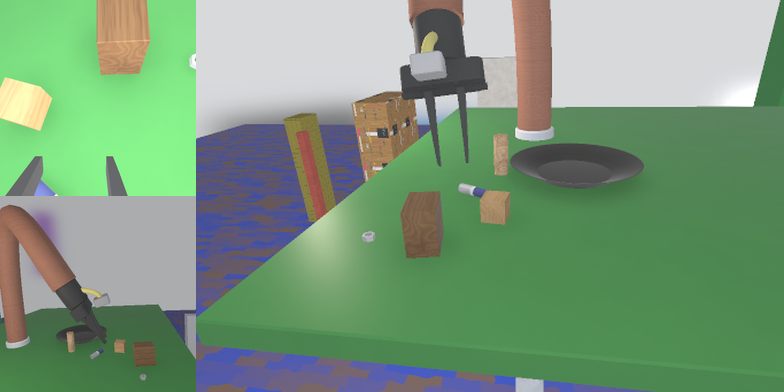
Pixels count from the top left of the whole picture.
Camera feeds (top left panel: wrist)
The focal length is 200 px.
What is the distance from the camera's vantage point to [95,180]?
15.9 centimetres

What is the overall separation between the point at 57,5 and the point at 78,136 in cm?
14.3

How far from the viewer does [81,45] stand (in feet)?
0.644

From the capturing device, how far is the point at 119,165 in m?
0.161

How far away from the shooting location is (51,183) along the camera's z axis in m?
0.161

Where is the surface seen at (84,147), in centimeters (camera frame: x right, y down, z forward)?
(-1.2, 4.2, 16.7)

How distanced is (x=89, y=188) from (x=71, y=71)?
0.104 m

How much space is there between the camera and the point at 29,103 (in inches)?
5.85

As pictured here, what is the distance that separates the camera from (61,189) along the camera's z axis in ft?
0.521

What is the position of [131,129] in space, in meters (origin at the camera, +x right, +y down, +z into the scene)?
(0.028, 0.027, 0.169)

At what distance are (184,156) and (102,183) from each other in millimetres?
70

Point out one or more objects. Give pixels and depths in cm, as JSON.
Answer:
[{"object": "block", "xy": [21, 103], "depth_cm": 14.9}]

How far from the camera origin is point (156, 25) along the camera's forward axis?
0.646 feet

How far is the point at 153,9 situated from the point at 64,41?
0.317ft

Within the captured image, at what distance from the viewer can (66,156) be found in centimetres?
16.6
